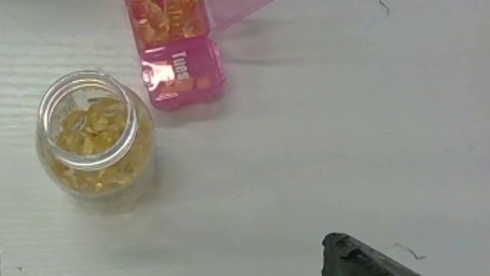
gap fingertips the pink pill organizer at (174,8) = 0.178 m.
